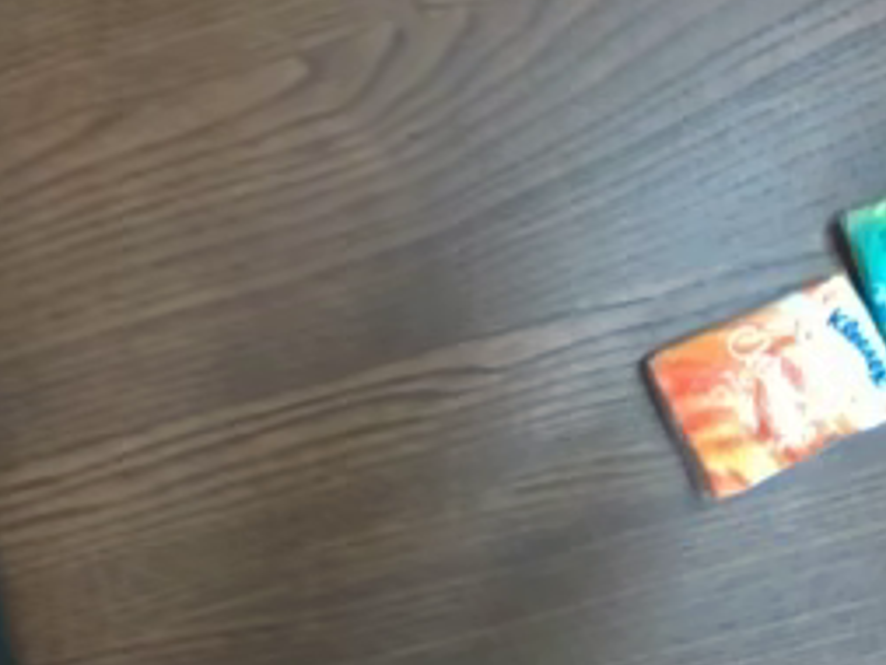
Which side border of the image, right or left, has less space between it and the orange packet @ (775,383)?
A. right
B. left
Answer: A
Does the orange packet @ (775,383) fall inside the left half of the frame?
A. yes
B. no
Answer: B
